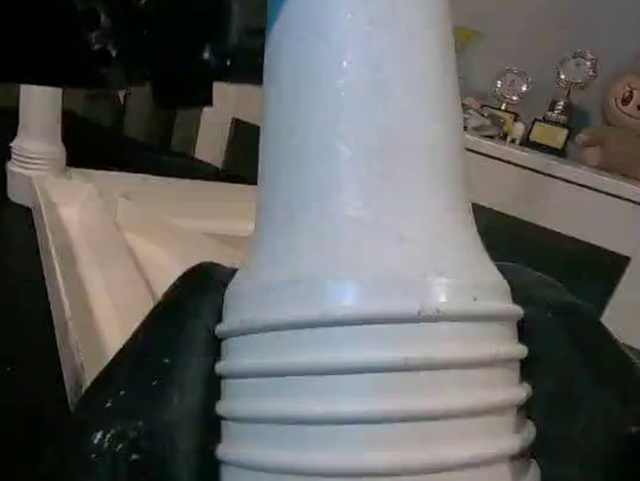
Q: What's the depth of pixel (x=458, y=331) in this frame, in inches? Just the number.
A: 2.7
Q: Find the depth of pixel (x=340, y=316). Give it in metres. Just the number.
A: 0.067
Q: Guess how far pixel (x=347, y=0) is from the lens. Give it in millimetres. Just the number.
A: 88
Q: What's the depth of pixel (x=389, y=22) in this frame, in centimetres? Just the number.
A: 8.8
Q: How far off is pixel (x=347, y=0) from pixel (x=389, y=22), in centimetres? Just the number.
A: 0.9
